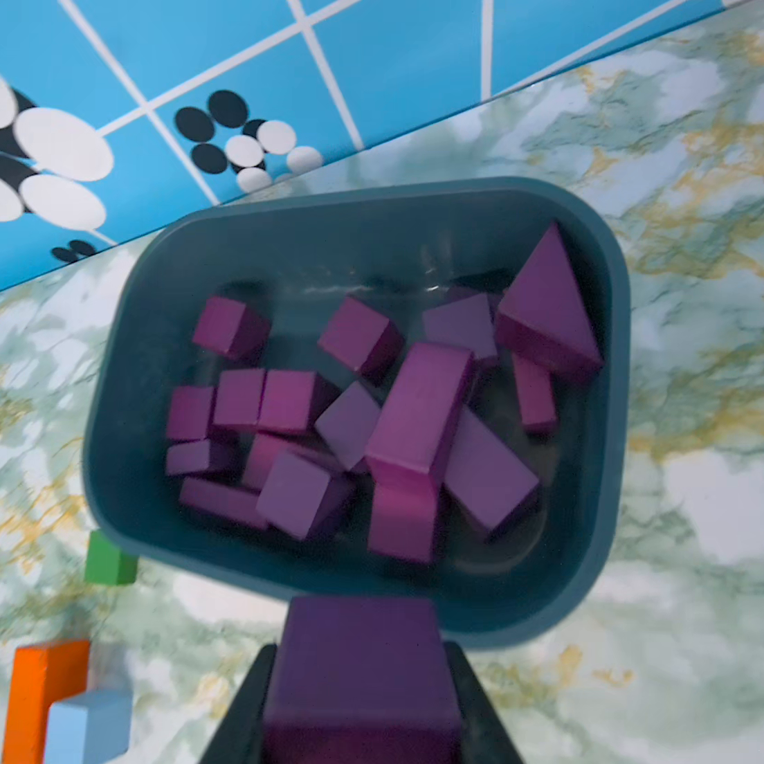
So how long's the purple bar at (421, 413)?
A: 0.061 meters B: 0.033 meters C: 0.111 meters D: 0.018 meters
Answer: A: 0.061 meters
the purple bar at (421, 413), width
A: 0.018 meters B: 0.030 meters
Answer: B: 0.030 meters
Distance of the purple bar at (421, 413) relative to the purple brick at (545, 330)?
A: 0.092 meters B: 0.032 meters C: 0.055 meters D: 0.019 meters
Answer: C: 0.055 meters
